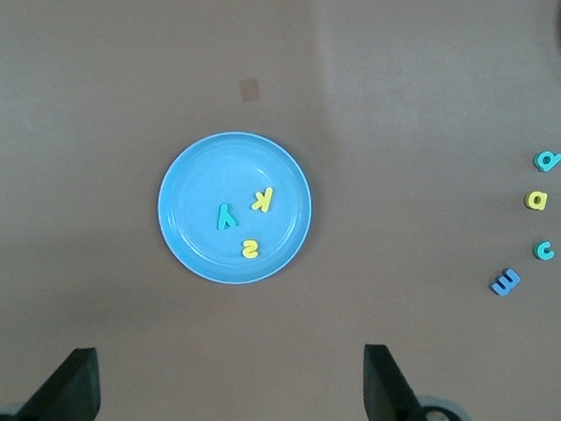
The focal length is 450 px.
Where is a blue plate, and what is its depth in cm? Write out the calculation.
Location: (233, 229)
Endpoints: (159, 207), (310, 207)
Apparent size = 310 - 159 = 151 px
True size ≈ 19.7 cm
Distance from the camera = focal length · true size / apparent size = 450 · 19.7 / 151 = 58.7 cm
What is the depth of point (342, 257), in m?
0.613
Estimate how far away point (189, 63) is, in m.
0.588
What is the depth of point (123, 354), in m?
0.614
